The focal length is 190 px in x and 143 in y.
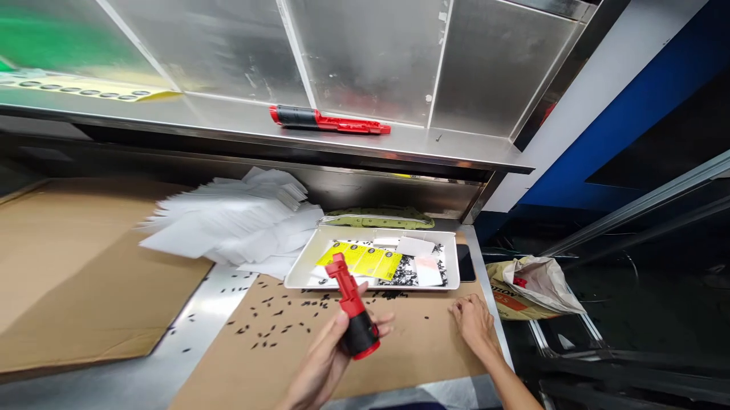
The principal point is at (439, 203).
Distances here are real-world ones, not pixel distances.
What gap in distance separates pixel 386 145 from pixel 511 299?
102.0 centimetres

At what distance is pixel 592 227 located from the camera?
701 millimetres

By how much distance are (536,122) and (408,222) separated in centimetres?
42.8

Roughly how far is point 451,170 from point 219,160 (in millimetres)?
597

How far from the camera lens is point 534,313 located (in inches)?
34.41

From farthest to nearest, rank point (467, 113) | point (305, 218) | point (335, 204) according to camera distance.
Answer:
point (335, 204), point (305, 218), point (467, 113)

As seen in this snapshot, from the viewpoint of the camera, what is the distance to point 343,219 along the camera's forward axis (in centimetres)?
47.9

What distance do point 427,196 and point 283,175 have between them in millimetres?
402

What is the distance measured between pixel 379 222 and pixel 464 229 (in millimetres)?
319

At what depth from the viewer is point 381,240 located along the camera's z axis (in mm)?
549

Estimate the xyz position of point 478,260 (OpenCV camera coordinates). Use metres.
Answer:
(0.122, 0.235, 0.581)

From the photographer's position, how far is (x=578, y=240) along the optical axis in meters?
0.783

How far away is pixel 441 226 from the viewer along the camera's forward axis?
69.6 centimetres

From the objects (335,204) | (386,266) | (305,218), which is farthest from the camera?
(335,204)

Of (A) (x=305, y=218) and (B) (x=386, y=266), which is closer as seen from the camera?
(B) (x=386, y=266)

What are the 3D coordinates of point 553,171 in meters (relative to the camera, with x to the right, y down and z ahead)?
(0.327, -0.124, 0.535)

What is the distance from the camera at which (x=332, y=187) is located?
56.8 cm

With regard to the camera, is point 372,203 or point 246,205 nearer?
point 246,205

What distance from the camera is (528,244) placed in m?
1.457

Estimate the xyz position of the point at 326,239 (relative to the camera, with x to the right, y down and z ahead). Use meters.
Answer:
(-0.336, 0.144, 0.555)

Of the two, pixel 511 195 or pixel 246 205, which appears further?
pixel 511 195

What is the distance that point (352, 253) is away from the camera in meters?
0.509

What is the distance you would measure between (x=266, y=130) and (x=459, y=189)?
0.452m
